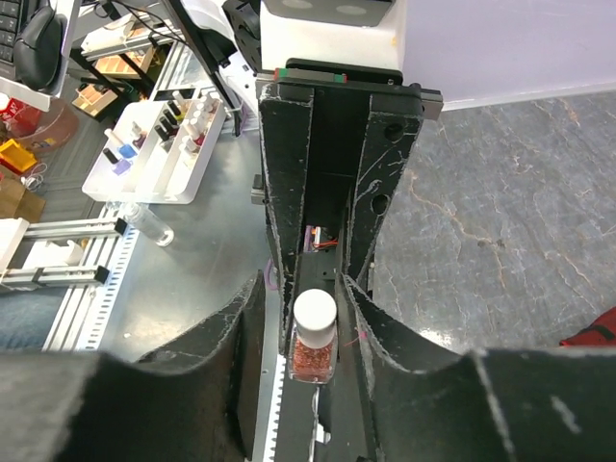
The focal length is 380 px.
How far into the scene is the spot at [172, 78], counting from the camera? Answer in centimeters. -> 100.3 centimeters.
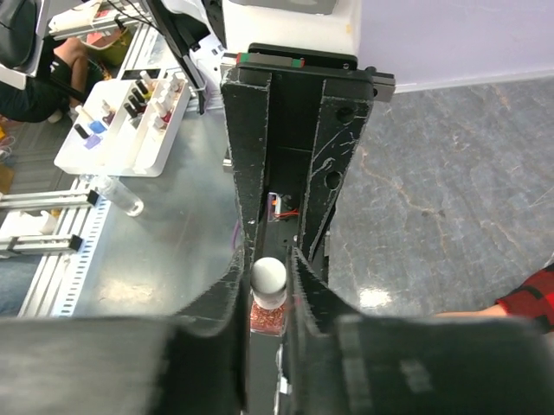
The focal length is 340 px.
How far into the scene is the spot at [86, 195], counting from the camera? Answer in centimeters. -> 73.0 centimeters.
